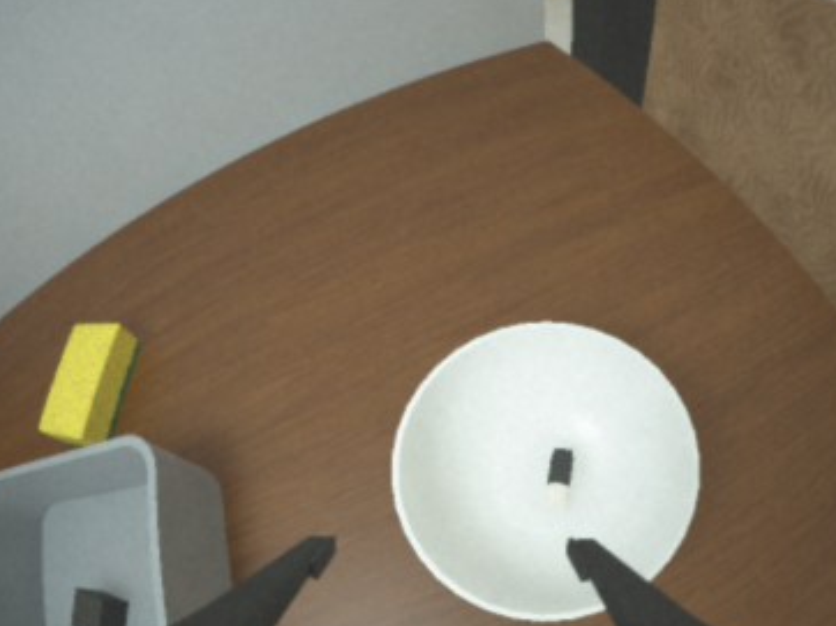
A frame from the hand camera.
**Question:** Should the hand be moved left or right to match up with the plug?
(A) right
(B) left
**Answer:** A

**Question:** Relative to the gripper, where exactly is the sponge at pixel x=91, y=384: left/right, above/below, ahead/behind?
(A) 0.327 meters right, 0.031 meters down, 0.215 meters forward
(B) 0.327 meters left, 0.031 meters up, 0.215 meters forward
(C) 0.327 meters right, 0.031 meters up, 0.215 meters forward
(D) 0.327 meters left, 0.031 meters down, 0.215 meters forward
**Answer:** B

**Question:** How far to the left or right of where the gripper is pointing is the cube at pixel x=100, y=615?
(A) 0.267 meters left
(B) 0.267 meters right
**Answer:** A

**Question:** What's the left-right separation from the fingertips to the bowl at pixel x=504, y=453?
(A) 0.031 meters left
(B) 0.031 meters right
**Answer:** B

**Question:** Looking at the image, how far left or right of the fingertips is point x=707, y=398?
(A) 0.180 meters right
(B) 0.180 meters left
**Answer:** A

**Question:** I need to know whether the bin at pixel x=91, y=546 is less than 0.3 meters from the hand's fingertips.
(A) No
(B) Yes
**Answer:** A

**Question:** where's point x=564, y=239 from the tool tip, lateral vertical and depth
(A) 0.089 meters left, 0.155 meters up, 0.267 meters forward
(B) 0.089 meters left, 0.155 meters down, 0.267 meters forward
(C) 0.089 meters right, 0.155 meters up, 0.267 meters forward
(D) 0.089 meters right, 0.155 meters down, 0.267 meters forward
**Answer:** C

